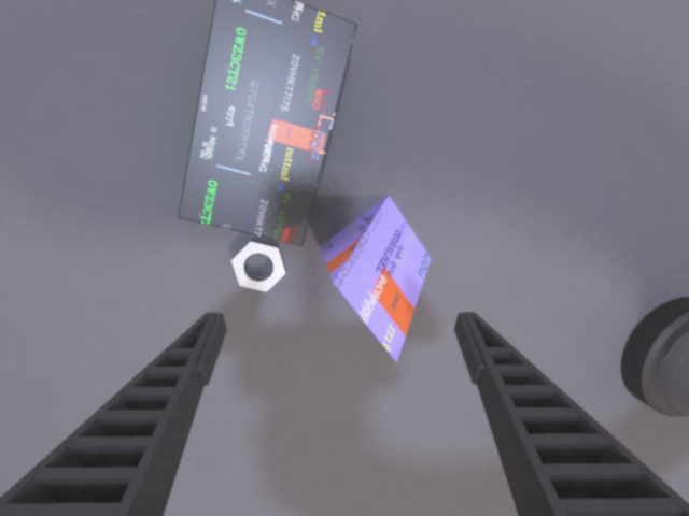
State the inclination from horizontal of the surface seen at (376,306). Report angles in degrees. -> 53°
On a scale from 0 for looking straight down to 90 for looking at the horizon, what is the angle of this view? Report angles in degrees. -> 17°
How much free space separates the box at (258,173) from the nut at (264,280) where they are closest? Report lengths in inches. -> 0.3 inches
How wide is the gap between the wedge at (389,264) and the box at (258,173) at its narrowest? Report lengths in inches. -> 0.6 inches
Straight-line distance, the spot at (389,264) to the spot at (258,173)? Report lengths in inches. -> 3.1 inches
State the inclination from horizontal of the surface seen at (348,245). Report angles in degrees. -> 90°
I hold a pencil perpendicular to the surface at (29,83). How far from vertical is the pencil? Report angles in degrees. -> 0°
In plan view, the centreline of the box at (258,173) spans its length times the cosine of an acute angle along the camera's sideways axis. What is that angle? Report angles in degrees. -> 75°
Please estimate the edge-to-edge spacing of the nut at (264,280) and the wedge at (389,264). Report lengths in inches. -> 0.9 inches
